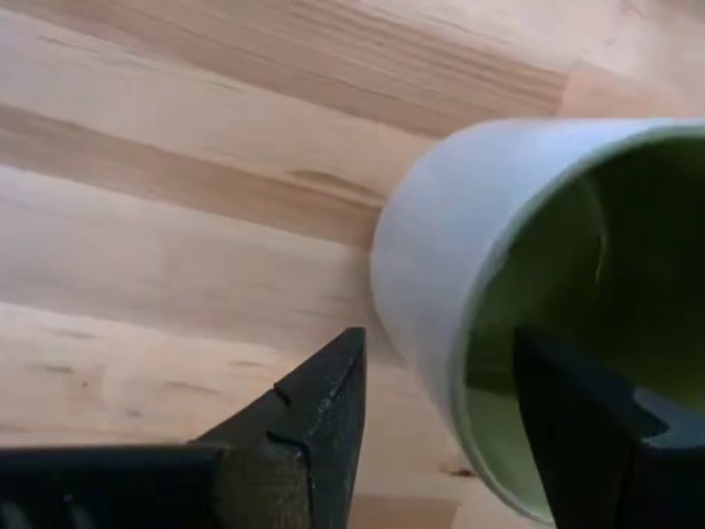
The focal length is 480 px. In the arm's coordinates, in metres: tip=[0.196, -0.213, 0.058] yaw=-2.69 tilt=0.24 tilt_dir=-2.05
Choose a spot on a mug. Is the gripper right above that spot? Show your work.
Mug: at (627, 234)
Where the gripper would land: (445, 346)
Error right in the image ≈ 0.078 m
Error up in the image ≈ 0.017 m
Image right, in the arm's axes = (cos(yaw), sin(yaw)) = (cos(-2.69), sin(-2.69)) = (-0.900, -0.436)
Image up, in the arm's axes = (-sin(yaw), cos(yaw)) = (0.436, -0.900)
Move = error right × image right + error up × image up = 0.078 × (-0.900, -0.436) + 0.017 × (0.436, -0.900) = (-0.063, -0.049) m
New position = tip + move = (0.196, -0.213) + (-0.063, -0.049) = (0.133, -0.262) m
Distance to move = √((-0.063)² + (-0.049)²) = 0.080 m
Lined up (within 0.02 m)? 0.080 ≥ 0.02, so no
